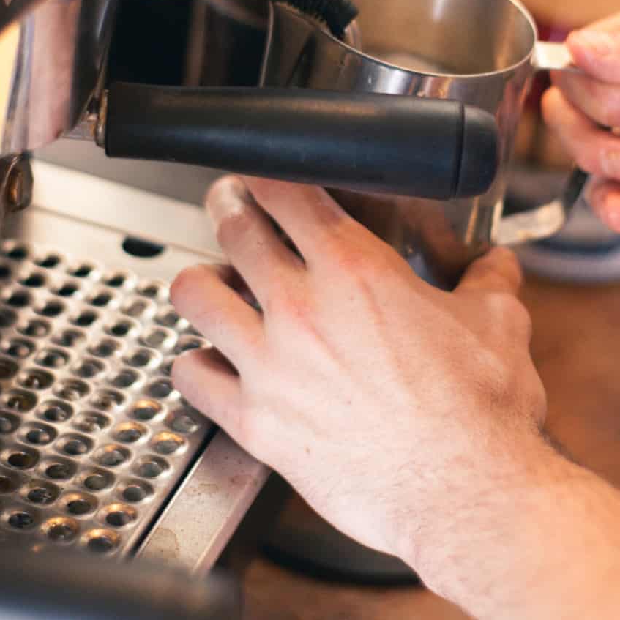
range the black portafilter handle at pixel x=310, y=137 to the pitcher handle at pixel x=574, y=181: 8 inches
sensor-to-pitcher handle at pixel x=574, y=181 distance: 30 inches
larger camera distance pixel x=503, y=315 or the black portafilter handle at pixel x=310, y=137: pixel x=503, y=315
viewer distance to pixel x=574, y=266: 40 inches
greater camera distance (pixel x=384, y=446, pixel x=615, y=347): pixel x=615, y=347
